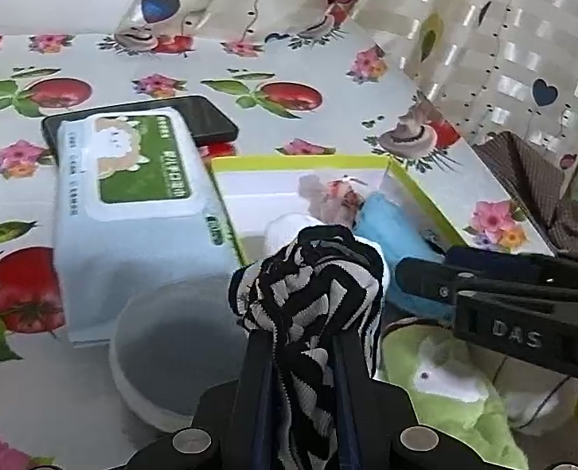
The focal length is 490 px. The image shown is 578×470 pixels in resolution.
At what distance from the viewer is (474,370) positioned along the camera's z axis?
222 millimetres

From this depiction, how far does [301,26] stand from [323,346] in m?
0.581

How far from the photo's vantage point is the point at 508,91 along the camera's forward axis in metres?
0.763

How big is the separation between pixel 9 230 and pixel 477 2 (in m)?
0.594

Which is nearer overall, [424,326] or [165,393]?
[165,393]

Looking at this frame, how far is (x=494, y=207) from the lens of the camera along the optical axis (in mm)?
393

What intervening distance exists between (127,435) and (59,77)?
38.9 centimetres

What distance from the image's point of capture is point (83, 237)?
0.218 metres

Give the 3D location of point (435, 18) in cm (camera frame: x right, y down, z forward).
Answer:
(20.6, -30.3, 62.0)

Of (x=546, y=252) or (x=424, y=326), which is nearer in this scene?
(x=424, y=326)

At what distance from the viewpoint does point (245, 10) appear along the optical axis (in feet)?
1.838

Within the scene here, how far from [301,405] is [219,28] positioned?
56.3cm

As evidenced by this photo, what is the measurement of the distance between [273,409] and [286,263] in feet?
0.128

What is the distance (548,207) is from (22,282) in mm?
665

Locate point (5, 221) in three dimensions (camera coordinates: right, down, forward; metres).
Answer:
(-0.188, -0.008, 0.287)

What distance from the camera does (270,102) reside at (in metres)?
0.499

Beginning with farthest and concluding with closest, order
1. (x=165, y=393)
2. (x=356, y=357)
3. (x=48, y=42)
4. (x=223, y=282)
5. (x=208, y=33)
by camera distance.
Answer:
(x=208, y=33), (x=48, y=42), (x=223, y=282), (x=165, y=393), (x=356, y=357)

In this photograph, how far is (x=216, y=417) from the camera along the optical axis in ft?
0.295

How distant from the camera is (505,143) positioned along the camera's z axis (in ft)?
2.296

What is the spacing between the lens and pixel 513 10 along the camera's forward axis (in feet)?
2.215

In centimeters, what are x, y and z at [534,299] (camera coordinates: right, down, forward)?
(9.3, 2.5, 16.9)

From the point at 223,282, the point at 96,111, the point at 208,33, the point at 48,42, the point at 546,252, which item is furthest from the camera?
the point at 208,33
